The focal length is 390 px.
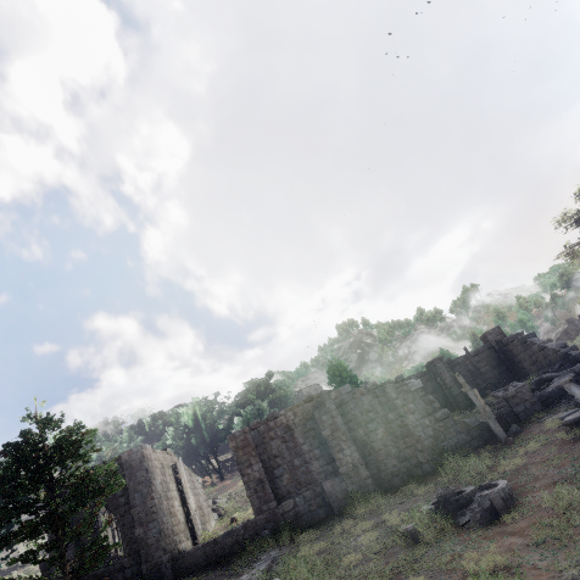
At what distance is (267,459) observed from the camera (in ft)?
71.1

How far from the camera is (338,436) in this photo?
2126 centimetres

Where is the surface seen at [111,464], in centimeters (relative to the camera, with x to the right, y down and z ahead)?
(-617, 606, 1299)

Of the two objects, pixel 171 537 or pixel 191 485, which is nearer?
pixel 171 537

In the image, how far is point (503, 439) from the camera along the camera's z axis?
59.6 ft

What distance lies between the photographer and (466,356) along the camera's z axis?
31379 mm

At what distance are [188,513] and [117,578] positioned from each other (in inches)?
227

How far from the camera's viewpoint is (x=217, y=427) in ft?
196

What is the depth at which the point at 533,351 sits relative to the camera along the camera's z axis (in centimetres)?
2659

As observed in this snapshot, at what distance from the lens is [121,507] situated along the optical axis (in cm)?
2081

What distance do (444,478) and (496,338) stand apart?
1662cm

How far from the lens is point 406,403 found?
71.6ft

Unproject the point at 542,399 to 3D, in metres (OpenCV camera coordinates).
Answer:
(12.80, 5.67, 20.91)

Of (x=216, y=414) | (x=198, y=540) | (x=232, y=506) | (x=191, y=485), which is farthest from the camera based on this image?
(x=216, y=414)

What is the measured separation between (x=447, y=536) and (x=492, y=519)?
1.45 meters

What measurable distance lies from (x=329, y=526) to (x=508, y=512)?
8940 millimetres

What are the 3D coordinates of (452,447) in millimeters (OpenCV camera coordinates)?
(8234, 8194, 20682)

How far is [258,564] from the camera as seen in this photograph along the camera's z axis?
1661 cm

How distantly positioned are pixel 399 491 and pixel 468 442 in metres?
4.68

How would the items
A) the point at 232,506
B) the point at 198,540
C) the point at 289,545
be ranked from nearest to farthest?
the point at 289,545
the point at 198,540
the point at 232,506

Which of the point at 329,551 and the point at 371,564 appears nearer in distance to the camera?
the point at 371,564

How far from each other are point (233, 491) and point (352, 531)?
27.1 meters
